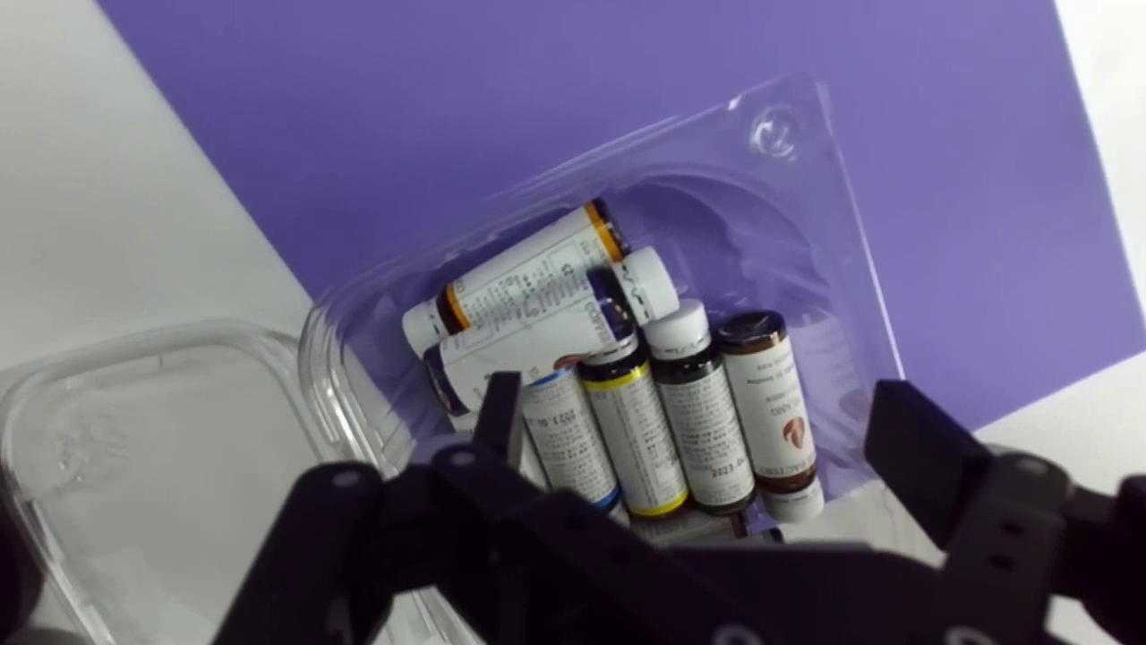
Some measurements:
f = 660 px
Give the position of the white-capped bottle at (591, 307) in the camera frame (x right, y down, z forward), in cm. (0.4, -0.5, 19.4)
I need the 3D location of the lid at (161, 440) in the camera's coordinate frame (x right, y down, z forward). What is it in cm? (-16.0, 4.4, 25.3)
